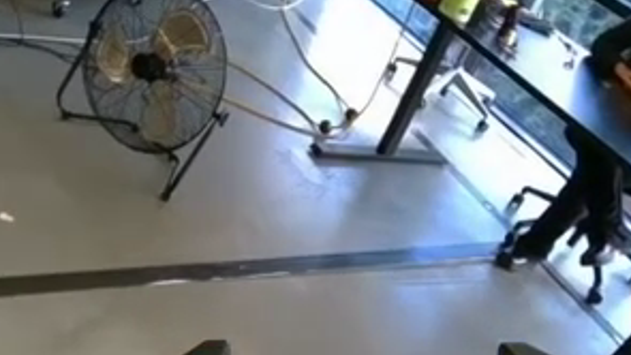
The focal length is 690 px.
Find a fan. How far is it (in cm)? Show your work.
Position in the image: (150, 60)
Edges: (87, 30), (219, 126)
Size in pixels = sqrt((219 - 87)**2 + (126 - 30)**2) = 163 px
Real size ~ 53.3 cm
Distance from the camera = focal length * real size / size in pixels = 690 * 53.3 / 163 = 225.6 cm
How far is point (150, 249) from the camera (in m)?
2.06
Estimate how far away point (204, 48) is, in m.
2.17
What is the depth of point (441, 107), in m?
3.83
